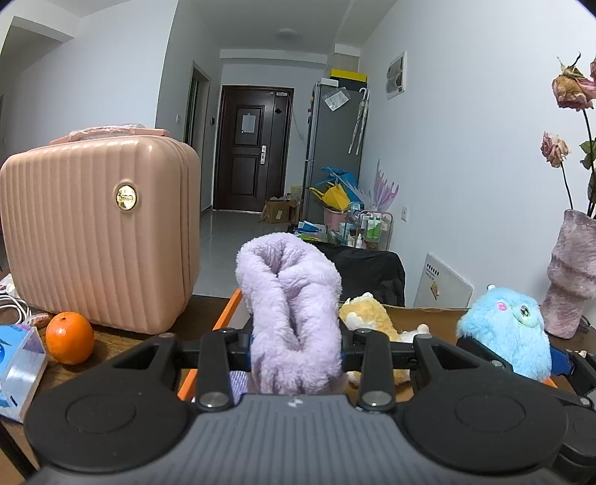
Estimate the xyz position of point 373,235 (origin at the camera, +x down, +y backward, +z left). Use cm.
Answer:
(-9.1, -178.0, -50.0)

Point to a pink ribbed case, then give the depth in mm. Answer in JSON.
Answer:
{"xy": [101, 231], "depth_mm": 243}

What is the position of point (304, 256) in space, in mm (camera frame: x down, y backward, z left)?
(3, -145, -4)

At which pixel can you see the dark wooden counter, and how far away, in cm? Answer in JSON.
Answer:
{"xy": [112, 338], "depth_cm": 28.3}

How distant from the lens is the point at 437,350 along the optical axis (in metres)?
0.088

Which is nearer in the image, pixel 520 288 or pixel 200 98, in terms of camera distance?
pixel 520 288

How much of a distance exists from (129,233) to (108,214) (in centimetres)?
3.2

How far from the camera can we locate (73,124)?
1934mm

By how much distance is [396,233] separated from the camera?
1.775 meters

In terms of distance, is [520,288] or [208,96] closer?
[520,288]

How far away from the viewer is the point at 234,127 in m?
4.118

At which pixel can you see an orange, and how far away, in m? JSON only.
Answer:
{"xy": [70, 338], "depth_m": 0.211}

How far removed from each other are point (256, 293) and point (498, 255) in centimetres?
101.7

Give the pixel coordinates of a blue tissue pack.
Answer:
(19,368)

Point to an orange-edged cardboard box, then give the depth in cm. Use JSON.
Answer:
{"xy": [224, 313], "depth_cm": 25.9}

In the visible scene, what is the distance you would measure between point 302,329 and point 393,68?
229.1cm

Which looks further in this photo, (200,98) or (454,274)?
(200,98)

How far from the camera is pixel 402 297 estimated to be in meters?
1.023

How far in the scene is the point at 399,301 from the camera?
101.7 cm

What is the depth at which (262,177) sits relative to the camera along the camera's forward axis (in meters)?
4.421

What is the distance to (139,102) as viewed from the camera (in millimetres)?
1979

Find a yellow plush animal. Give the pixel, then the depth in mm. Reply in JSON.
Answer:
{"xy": [369, 317], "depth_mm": 262}

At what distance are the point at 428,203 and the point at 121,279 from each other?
1454mm
